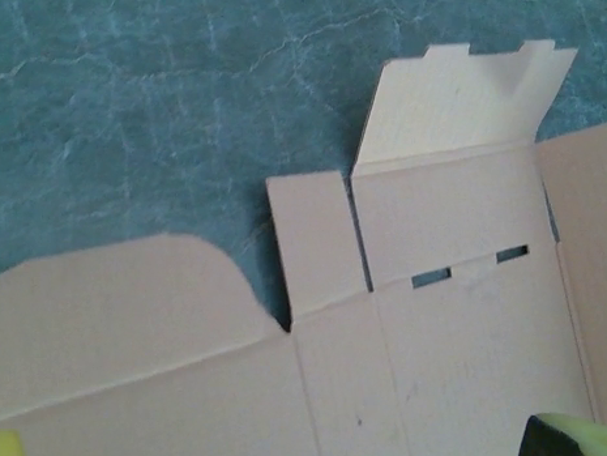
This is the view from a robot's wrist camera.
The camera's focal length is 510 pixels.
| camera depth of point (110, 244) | 14.3 centimetres |
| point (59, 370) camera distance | 13.1 centimetres |
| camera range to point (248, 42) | 17.5 centimetres |
